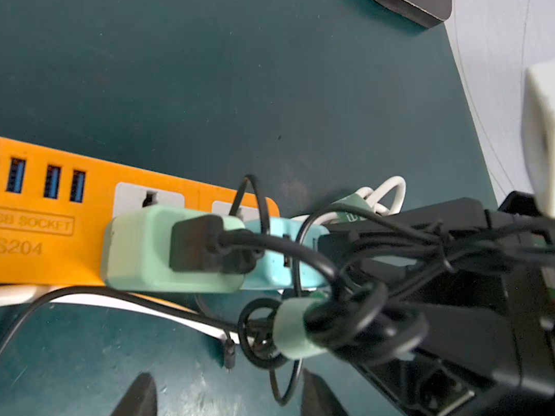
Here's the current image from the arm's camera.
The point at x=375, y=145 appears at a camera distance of thirty-four centimetres.
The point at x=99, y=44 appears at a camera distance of seventeen centimetres.
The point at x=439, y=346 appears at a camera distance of thirteen centimetres.
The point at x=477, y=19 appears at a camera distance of fifty-five centimetres.
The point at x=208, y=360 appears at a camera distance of nineteen centimetres.
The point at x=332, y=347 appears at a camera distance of ten centimetres.
